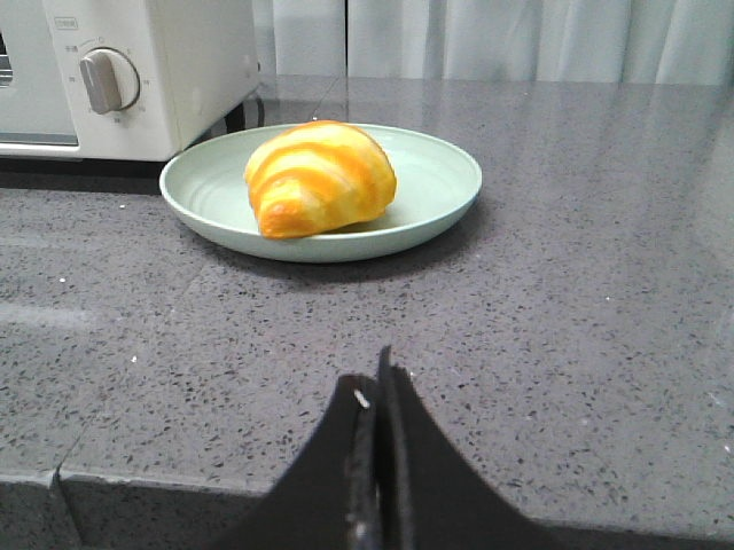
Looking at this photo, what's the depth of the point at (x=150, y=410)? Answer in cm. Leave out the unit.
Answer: 21.0
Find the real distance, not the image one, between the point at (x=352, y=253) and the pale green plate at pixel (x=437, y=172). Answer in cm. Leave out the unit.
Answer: 13.5
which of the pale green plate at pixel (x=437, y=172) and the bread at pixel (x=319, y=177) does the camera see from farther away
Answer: pale green plate
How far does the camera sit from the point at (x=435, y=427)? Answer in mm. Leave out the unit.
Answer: 89
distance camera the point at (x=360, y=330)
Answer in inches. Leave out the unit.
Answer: 10.0
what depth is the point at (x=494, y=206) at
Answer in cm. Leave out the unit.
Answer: 37.2
